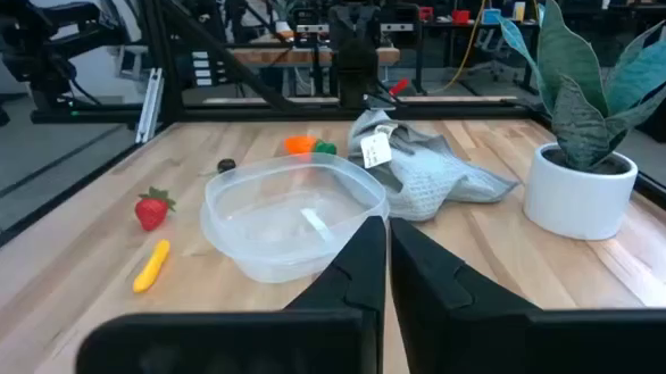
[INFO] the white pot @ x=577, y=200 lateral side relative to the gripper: Right
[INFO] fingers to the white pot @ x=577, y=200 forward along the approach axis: 24 cm
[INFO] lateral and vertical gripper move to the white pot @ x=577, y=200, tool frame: 21 cm to the right, 10 cm down
